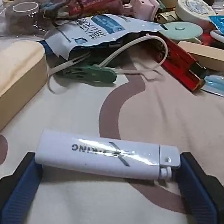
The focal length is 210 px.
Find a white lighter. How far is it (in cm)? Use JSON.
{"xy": [107, 155], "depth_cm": 10.0}
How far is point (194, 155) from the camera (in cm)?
10.6
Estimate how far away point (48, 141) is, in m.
0.102
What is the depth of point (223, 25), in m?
0.172
